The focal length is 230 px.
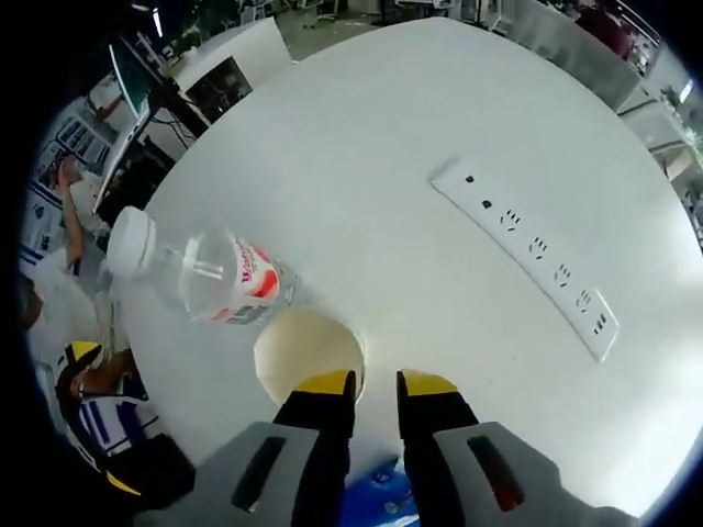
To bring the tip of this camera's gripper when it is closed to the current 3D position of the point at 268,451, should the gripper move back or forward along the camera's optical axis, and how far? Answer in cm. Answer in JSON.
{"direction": "back", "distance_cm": 8.1}

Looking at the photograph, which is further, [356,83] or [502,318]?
[356,83]

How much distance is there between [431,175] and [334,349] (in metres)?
0.209

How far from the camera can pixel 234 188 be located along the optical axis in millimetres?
279

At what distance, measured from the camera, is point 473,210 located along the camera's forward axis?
0.224 meters

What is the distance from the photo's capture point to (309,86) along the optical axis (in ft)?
1.056

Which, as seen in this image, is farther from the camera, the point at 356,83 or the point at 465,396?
the point at 356,83

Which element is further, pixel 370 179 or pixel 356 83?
pixel 356 83

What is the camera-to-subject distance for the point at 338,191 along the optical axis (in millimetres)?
250

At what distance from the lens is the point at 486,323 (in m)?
0.197

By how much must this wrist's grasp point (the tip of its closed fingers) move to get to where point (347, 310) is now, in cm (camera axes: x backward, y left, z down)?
(-9.0, 3.5, -1.5)

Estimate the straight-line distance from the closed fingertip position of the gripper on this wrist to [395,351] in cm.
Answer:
7.8

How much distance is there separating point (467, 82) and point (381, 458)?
54.1cm

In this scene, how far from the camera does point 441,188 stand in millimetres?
235

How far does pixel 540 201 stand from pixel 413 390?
26.0 centimetres

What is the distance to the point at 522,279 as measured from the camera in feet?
0.658

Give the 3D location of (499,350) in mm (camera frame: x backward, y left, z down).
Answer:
(-188, -121, 79)

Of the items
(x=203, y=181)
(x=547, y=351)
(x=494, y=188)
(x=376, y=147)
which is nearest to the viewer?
(x=547, y=351)

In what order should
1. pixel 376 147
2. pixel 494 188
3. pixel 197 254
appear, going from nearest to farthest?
pixel 197 254, pixel 494 188, pixel 376 147

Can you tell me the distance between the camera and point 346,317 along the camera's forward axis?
21.6 centimetres

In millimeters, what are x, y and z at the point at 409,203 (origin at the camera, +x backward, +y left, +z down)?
(-235, -38, -67)

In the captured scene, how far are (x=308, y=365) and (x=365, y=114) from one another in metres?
0.315

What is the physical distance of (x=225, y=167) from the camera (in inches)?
11.62

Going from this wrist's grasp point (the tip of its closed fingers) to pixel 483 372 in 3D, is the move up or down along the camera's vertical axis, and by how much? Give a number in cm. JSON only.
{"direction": "down", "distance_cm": 4.4}

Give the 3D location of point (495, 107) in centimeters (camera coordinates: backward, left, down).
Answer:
(-25.9, -19.1, -24.9)

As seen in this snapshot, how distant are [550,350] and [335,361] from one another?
216 mm

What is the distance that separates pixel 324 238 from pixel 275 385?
156 millimetres
